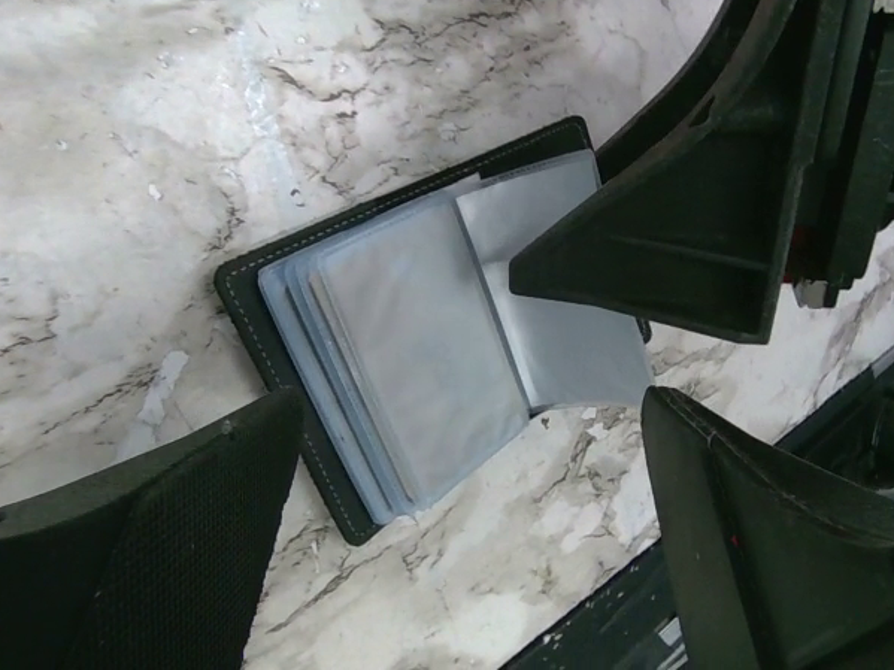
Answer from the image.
| end effector tip to the card holder at (266, 342) distance | 0.08 m |
